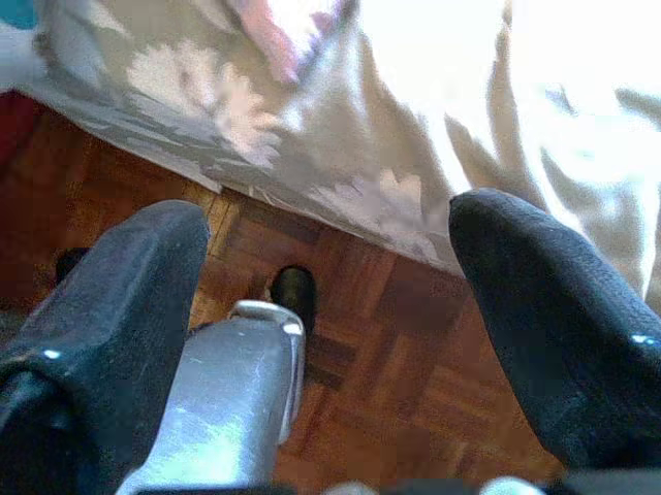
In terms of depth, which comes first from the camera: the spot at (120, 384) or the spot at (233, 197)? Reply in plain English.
The spot at (120, 384) is nearer.
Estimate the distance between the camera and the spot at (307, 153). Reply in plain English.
Estimated at 0.293 meters.
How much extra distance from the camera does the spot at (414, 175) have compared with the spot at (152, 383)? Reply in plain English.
0.212 meters farther.
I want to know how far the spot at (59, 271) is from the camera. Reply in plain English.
It's about 0.663 meters away.
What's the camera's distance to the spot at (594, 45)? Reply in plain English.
The camera is 0.228 meters from the spot at (594, 45).
